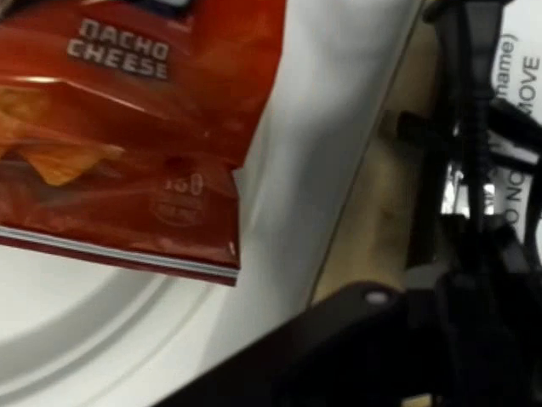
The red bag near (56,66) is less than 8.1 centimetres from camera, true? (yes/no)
no
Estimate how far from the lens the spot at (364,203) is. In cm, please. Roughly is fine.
22 centimetres
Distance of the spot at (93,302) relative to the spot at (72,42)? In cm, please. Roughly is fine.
9 centimetres
